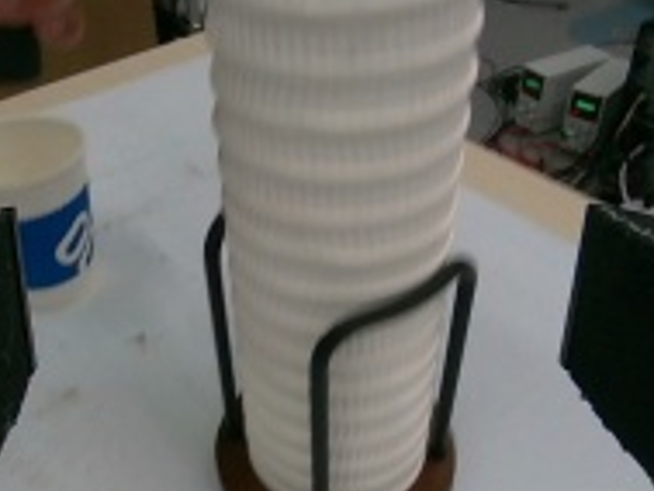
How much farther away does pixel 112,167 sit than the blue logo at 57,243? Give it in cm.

15.4 cm

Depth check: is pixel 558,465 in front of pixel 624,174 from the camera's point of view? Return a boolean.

True

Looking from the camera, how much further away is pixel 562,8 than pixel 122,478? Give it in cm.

219.3 cm

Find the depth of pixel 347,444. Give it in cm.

27.9 cm

